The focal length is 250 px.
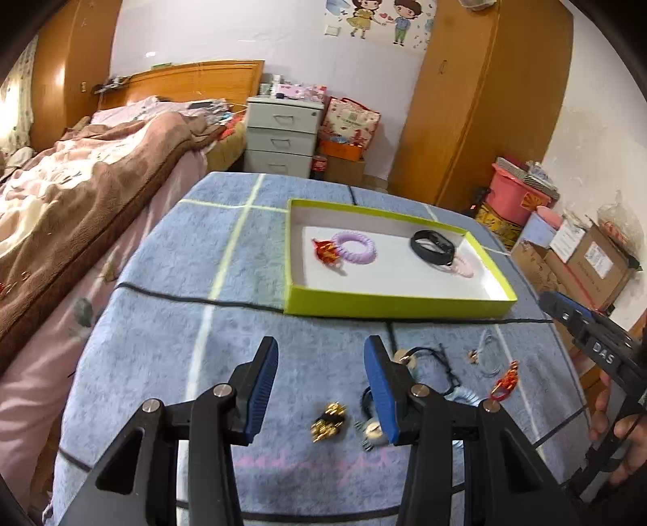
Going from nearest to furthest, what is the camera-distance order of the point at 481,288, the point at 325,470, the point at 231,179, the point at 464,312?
1. the point at 325,470
2. the point at 464,312
3. the point at 481,288
4. the point at 231,179

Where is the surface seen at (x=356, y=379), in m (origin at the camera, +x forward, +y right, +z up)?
(0.173, 0.027, -0.075)

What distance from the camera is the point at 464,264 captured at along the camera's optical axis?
318 mm

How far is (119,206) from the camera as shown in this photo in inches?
15.40

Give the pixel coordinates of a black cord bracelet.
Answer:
(428, 364)

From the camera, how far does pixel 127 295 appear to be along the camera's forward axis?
0.171 metres

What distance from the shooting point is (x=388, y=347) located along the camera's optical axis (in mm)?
199

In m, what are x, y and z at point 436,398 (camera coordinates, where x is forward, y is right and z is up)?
(0.070, 0.039, -0.040)

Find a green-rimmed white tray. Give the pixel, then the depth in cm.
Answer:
(387,305), 20.2 cm

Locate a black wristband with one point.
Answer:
[432, 246]

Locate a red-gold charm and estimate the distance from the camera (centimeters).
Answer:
(325, 251), 25.2 centimeters

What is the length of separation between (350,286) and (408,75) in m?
1.807

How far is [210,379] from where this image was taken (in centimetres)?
14.9

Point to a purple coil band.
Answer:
(355,247)

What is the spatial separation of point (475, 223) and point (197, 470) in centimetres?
57.1

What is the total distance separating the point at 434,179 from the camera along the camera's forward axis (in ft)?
3.504

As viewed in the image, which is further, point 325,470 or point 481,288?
point 481,288

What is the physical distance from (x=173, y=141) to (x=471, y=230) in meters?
0.809

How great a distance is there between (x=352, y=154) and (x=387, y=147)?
0.362 meters

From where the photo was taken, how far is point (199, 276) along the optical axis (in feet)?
0.696

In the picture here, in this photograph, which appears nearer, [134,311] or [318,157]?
[134,311]

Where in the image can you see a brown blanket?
(81, 194)

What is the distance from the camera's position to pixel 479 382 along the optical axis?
18.4cm
